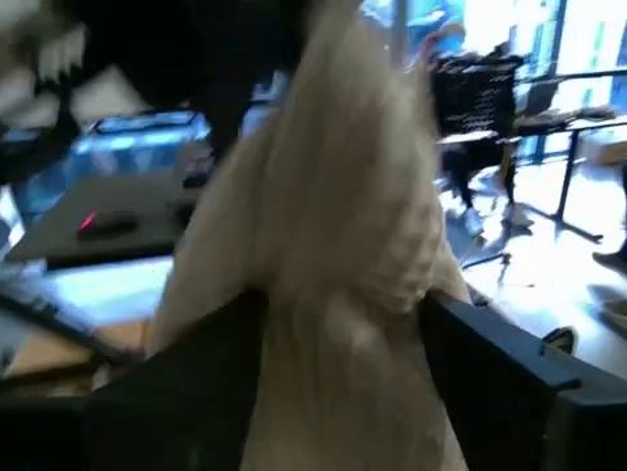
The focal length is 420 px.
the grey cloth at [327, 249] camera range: 9.5 cm.
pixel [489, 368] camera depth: 7.5 cm.
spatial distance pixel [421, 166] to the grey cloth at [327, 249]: 2.8 cm.
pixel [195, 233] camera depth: 10.0 cm.
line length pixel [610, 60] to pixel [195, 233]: 441.0 cm.
